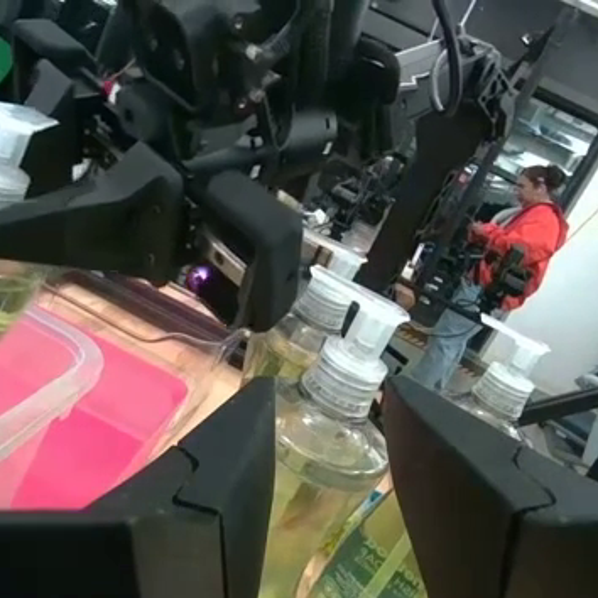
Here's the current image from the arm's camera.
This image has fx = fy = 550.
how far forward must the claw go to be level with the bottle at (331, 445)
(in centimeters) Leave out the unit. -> 7.1
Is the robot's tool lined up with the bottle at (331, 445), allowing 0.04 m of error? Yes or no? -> no
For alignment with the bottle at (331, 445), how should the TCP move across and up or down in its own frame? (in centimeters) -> 0.7 right / 5.7 down
